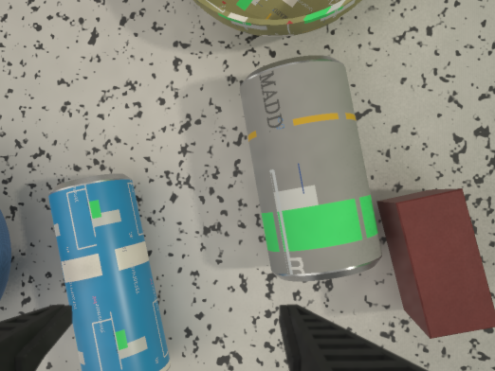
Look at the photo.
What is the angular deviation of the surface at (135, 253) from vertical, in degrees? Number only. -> 20
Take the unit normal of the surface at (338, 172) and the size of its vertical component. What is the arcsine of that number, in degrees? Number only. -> 65
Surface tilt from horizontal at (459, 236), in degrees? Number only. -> 0
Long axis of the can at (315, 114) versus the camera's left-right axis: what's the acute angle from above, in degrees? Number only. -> 80
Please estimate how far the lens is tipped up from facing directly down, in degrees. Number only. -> 7
